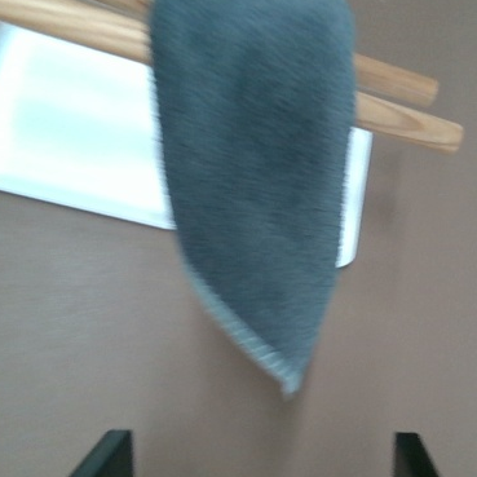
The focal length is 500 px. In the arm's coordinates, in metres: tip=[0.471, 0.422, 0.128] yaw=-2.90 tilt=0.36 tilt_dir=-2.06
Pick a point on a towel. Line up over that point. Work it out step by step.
Towel: pixel (251, 29)
Where the gripper would land: (227, 404)
Error right in the picture ≈ -0.006 m, ignoring height (the point only appears right of the landing spot because of the viewpoint)
Error up in the picture ≈ 0.138 m
Picture right, in the arm's axes = (cos(yaw), sin(yaw)) = (cos(-2.90), sin(-2.90)) = (-0.971, -0.239)
Picture up, in the arm's axes = (-sin(yaw), cos(yaw)) = (0.239, -0.971)
Move = error right × picture right + error up × picture up = -0.006 × (-0.971, -0.239) + 0.138 × (0.239, -0.971) = (0.039, -0.133) m
Target = tip + move = (0.471, 0.422) + (0.039, -0.133) = (0.510, 0.289) m
Length of the move = √(0.039² + (-0.133)²) = 0.139 m
Lined up before moving (within 0.02 m)? 0.139 ≥ 0.02, so no
